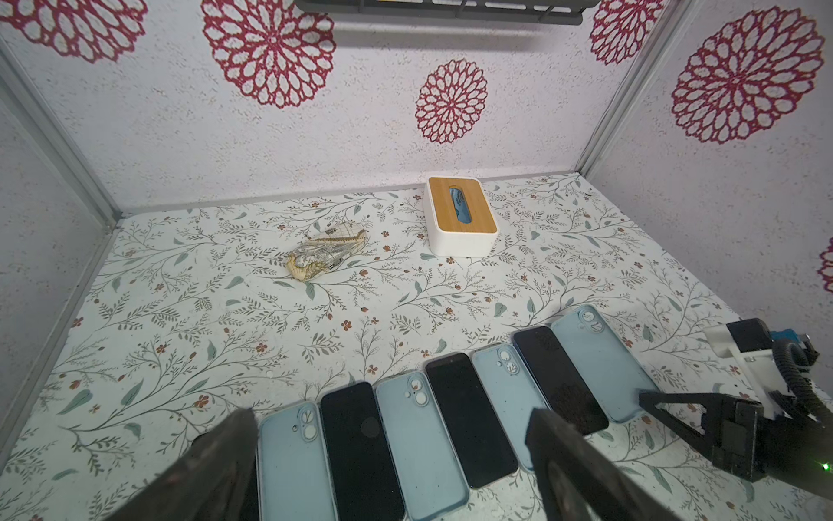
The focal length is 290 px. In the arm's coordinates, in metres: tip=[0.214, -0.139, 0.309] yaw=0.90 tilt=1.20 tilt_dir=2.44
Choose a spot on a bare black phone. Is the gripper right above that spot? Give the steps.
Bare black phone: pixel (368, 494)
Where the gripper would land: (366, 508)
Offset right in the picture ≈ 0.002 m
Offset up in the picture ≈ 0.010 m
Picture right, in the arm's axes = (cos(yaw), sin(yaw)) = (cos(0.90), sin(0.90)) = (0.622, 0.783)
Picture up, in the arm's axes = (-sin(yaw), cos(yaw)) = (-0.783, 0.622)
Move = offset right * picture right + offset up * picture up = 0.002 * (0.622, 0.783) + 0.010 * (-0.783, 0.622) = (-0.007, 0.008) m
Target = tip + move = (0.214, -0.139) + (-0.007, 0.008) = (0.207, -0.131) m
Distance to move = sqrt((-0.007)^2 + 0.008^2) = 0.011 m
Lined up (within 0.02 m)? 0.011 < 0.02, so yes
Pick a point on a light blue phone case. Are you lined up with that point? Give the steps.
Light blue phone case: pixel (429, 471)
Where the gripper would land: (366, 508)
Offset right in the picture ≈ 0.073 m
Offset up in the picture ≈ 0.031 m
Picture right, in the arm's axes = (cos(yaw), sin(yaw)) = (cos(0.90), sin(0.90)) = (0.622, 0.783)
Picture up, in the arm's axes = (-sin(yaw), cos(yaw)) = (-0.783, 0.622)
Move = offset right * picture right + offset up * picture up = 0.073 * (0.622, 0.783) + 0.031 * (-0.783, 0.622) = (0.021, 0.076) m
Target = tip + move = (0.214, -0.139) + (0.021, 0.076) = (0.235, -0.063) m
Distance to move = sqrt(0.021^2 + 0.076^2) = 0.079 m
Lined up (within 0.02 m)? 0.079 >= 0.02, so no
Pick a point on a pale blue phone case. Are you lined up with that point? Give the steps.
Pale blue phone case: pixel (516, 397)
Where the gripper would land: (366, 508)
Offset right in the picture ≈ 0.206 m
Offset up in the picture ≈ 0.112 m
Picture right, in the arm's axes = (cos(yaw), sin(yaw)) = (cos(0.90), sin(0.90)) = (0.622, 0.783)
Picture up, in the arm's axes = (-sin(yaw), cos(yaw)) = (-0.783, 0.622)
Move = offset right * picture right + offset up * picture up = 0.206 * (0.622, 0.783) + 0.112 * (-0.783, 0.622) = (0.040, 0.231) m
Target = tip + move = (0.214, -0.139) + (0.040, 0.231) = (0.254, 0.092) m
Distance to move = sqrt(0.040^2 + 0.231^2) = 0.234 m
Lined up (within 0.02 m)? 0.234 >= 0.02, so no
